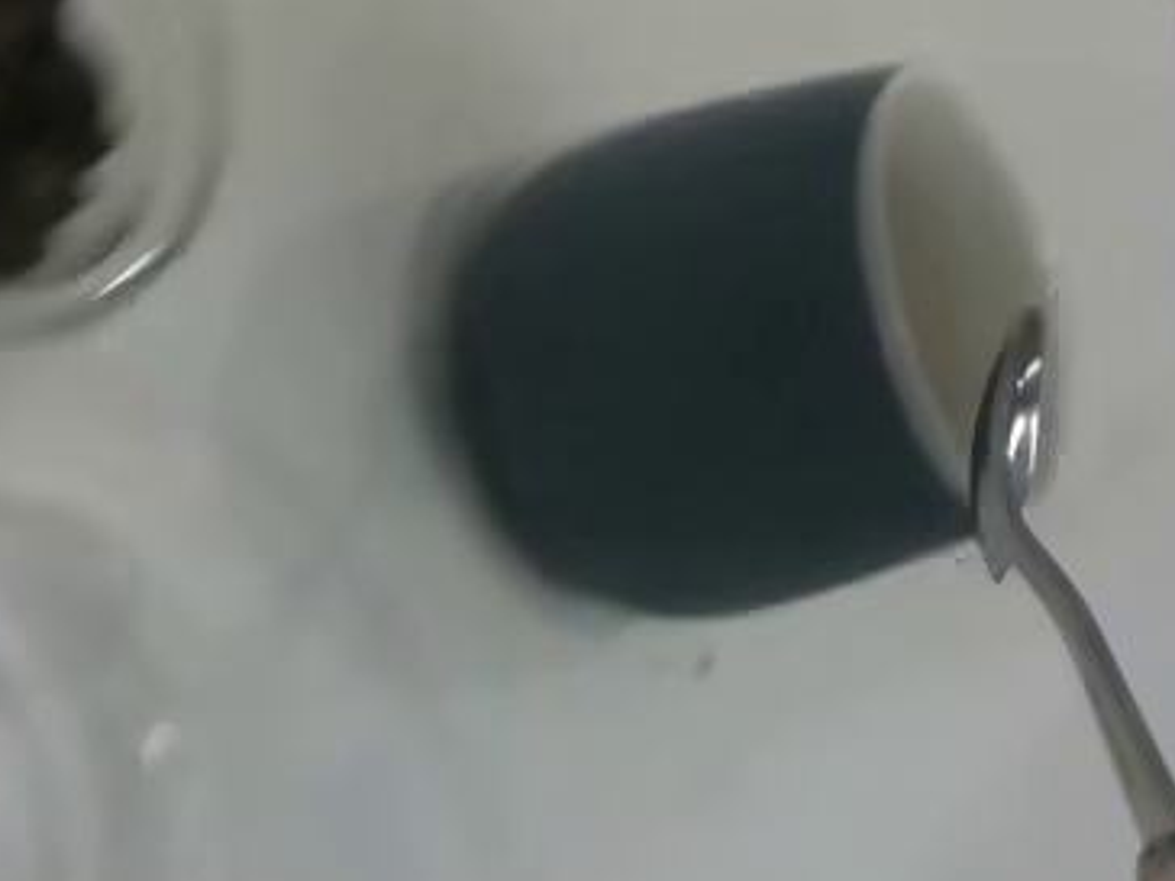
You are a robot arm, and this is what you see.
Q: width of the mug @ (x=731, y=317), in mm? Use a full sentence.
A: From the image, the width of the mug @ (x=731, y=317) is estimated at 114 millimetres.
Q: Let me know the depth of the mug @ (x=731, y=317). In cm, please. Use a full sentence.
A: The camera sees the mug @ (x=731, y=317) at a depth of 32.5 centimetres.
